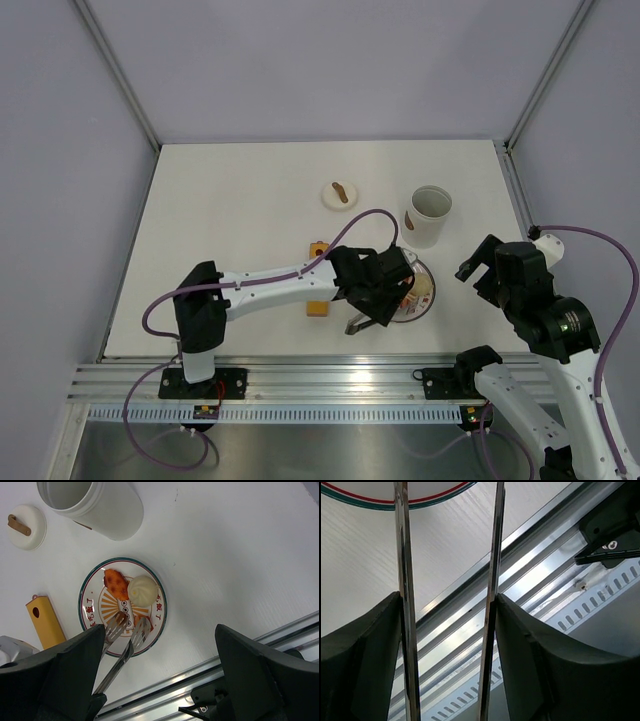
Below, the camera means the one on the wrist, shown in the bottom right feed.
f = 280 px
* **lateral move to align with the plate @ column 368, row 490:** 6.2 cm left.
